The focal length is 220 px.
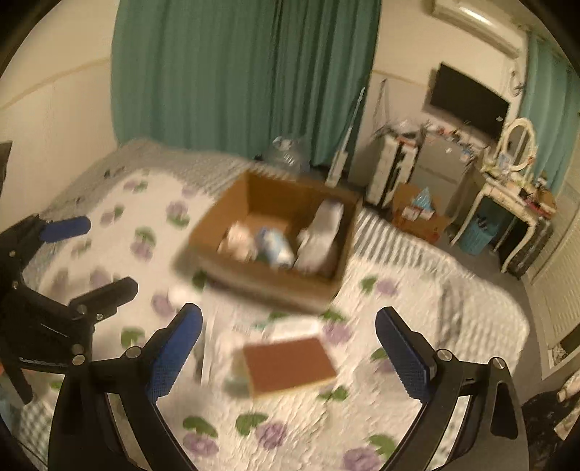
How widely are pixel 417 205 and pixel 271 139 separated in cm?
161.3

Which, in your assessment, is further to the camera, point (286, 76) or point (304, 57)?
point (286, 76)

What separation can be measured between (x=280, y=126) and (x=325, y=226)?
6.942 ft

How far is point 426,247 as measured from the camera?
0.457 m

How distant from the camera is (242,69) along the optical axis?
1.346m

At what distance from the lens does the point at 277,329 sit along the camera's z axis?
288mm

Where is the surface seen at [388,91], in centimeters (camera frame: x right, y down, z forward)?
(84.6, -130.2, 145.6)

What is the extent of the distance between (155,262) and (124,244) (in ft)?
0.241

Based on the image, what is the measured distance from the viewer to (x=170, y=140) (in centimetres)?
113.7

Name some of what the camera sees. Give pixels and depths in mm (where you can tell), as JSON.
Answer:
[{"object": "cardboard box", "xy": [254, 279], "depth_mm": 304}, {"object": "floral quilt", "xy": [301, 435]}]

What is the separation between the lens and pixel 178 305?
1.032 ft

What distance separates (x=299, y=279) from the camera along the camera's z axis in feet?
0.885

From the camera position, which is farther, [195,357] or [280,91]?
[280,91]

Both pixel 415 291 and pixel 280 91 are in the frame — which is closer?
pixel 415 291

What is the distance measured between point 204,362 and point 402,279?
359mm

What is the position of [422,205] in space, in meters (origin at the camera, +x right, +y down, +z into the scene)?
(0.912, -0.252, 1.320)

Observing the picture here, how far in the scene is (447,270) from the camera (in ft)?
1.305

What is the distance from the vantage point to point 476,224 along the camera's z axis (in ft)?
4.482
